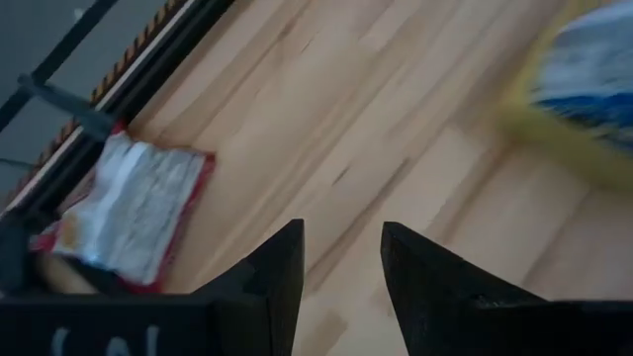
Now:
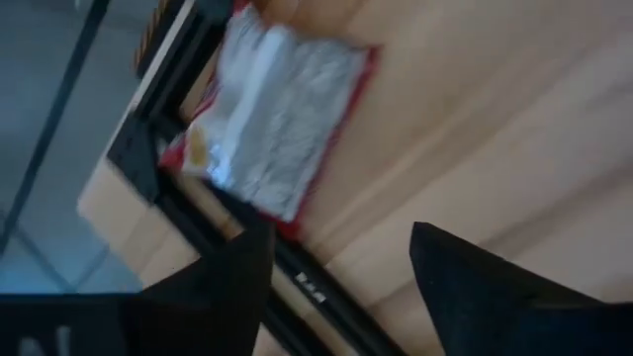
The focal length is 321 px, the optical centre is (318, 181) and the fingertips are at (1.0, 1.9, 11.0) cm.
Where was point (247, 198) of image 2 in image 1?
[111, 265]
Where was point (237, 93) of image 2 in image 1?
[108, 183]
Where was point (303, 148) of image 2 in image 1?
[159, 220]
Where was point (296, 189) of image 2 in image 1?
[155, 252]
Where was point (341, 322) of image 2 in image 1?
out of view
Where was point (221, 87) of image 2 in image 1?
[95, 182]
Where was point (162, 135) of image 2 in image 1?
[35, 229]
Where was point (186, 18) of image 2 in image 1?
[74, 140]
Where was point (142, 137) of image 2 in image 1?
[16, 232]
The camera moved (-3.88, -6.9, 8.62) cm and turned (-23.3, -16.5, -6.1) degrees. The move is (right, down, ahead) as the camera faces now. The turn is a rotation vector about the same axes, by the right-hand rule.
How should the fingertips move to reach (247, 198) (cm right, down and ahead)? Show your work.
In image 1: (111, 265)
Lens distortion: small
With the camera's turn undone = (111, 265) rotated by (23.3, 16.5, 6.1) degrees = (226, 115)
Shift in y = 115 - 198 = -83 px
Pixels from centre = 115 - 181 = -66 px
Depth = (focal length × move down - pixels from centre × move ahead) / shift = (321 × (-6.9) - (-66) × 8.62) / (-83) = (-2214.9 - (-568.92)) / (-83) = -1645.98 / (-83) = 19.8 cm
Right of the camera = (x - centre x) × depth / focal length = (247 - 318) × 19.8 / 321 = -4.4 cm
Down from the camera = (y - centre y) × depth / focal length = (198 - 181) × 19.8 / 321 = 1.0 cm
Offset = (right, down, depth) - fingertips = (-4.4, 1.0, 19.8) - (1.0, 1.9, 11.0) = (-5.4, -0.9, 8.8) cm
If I closed now, would that point be between the fingertips? no
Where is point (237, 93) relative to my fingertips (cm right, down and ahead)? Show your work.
In image 1: (108, 183)
Lens distortion: small
With the camera's turn undone = (108, 183) rotated by (23.3, 16.5, 6.1) degrees = (218, 36)
Shift in y = 36 - 93 = -57 px
Pixels from centre = 36 - 181 = -145 px
Depth = (focal length × move down - pixels from centre × move ahead) / shift = (321 × (-6.9) - (-145) × 8.62) / (-57) = (-2214.9 - (-1249.9)) / (-57) = -965 / (-57) = 16.9 cm
Right of the camera = (x - centre x) × depth / focal length = (237 - 318) × 16.9 / 321 = -4.3 cm
Down from the camera = (y - centre y) × depth / focal length = (93 - 181) × 16.9 / 321 = -4.6 cm
Offset = (right, down, depth) - fingertips = (-4.3, -4.6, 16.9) - (1.0, 1.9, 11.0) = (-5.3, -6.5, 5.9) cm
If I closed now, would that point be between the fingertips? no
